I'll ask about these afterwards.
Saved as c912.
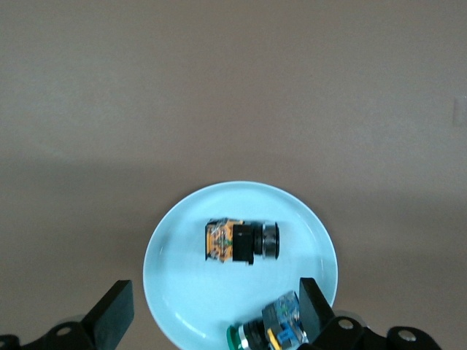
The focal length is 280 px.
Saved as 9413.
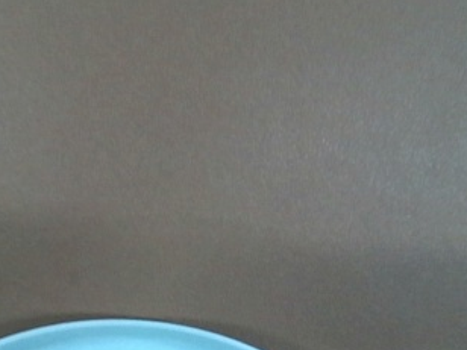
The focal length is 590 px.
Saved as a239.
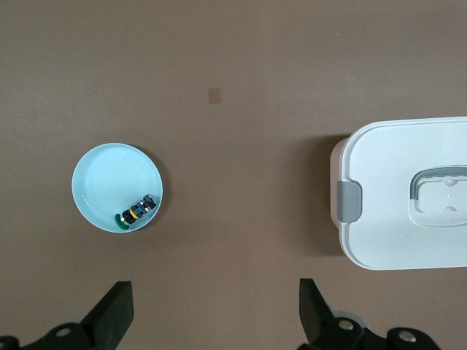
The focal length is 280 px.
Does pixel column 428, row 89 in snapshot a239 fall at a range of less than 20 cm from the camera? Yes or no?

no

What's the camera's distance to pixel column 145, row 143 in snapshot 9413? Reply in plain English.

The camera is separated from pixel column 145, row 143 in snapshot 9413 by 17.6 cm.

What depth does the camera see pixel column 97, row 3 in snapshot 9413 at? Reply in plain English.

The estimated depth of pixel column 97, row 3 in snapshot 9413 from the camera is 17.6 cm.

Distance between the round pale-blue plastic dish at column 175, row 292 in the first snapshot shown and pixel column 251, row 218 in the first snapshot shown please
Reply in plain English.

Taking depth into account, the round pale-blue plastic dish at column 175, row 292 in the first snapshot shown and pixel column 251, row 218 in the first snapshot shown are 10.8 cm apart.

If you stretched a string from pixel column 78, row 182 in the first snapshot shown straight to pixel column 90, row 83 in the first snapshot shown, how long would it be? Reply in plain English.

Pixel column 78, row 182 in the first snapshot shown and pixel column 90, row 83 in the first snapshot shown sit about 9.8 cm from each other.

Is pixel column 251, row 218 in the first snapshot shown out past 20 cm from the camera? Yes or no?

yes

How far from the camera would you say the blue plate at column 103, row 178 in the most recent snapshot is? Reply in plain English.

The blue plate at column 103, row 178 in the most recent snapshot lies at roughly 58.4 cm from the camera.

